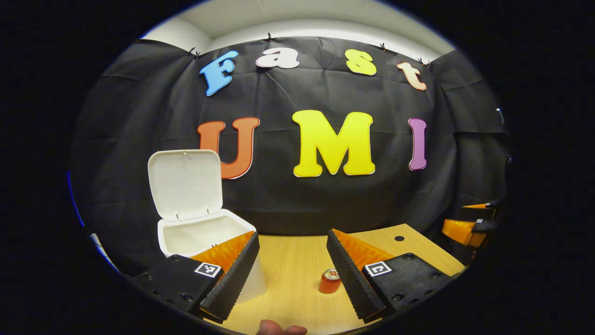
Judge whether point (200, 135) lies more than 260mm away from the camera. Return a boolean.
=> True
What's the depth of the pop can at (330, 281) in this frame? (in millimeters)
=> Roughly 281mm from the viewpoint.
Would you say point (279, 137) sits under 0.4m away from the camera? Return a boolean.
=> False
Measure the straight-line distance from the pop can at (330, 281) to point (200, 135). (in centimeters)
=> My estimate is 84.0cm.
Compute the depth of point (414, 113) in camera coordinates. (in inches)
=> 22.1in from the camera.
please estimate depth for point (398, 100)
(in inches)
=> It's roughly 21.7in from the lens.
